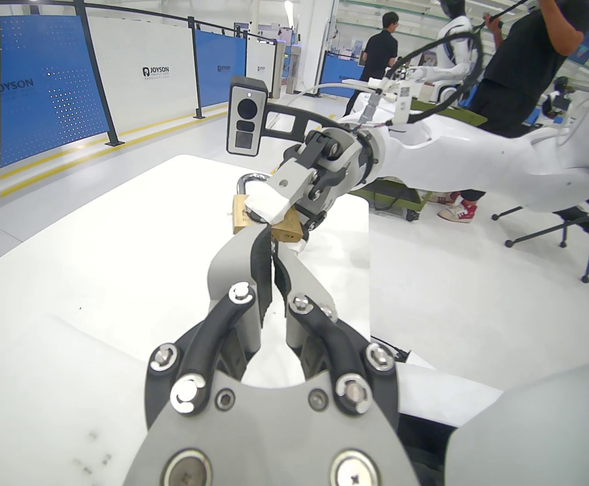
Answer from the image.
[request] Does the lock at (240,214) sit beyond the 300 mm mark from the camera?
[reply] Nope
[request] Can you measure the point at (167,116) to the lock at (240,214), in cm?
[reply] ~330.8 cm
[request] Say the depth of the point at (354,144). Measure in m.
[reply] ~0.175 m
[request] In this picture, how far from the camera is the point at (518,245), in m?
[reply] ~1.705 m
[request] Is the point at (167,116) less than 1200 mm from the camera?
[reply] Nope
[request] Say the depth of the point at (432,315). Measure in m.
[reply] ~1.085 m
